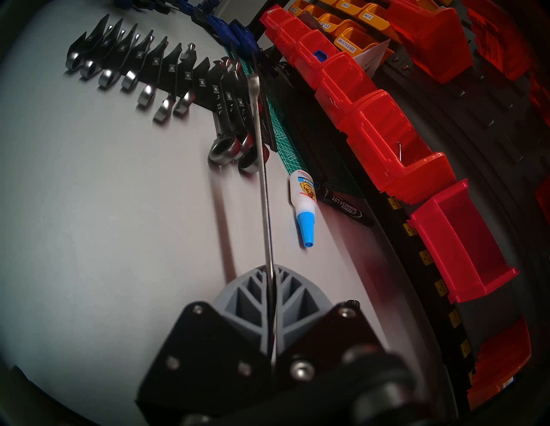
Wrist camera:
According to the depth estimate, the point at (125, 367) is 3.1 inches from the camera.
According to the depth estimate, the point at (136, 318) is 3.7 inches from the camera.
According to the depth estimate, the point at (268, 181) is 9.6 inches from the camera.
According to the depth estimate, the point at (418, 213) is 7.7 inches from the camera.
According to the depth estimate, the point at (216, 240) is 6.0 inches from the camera.
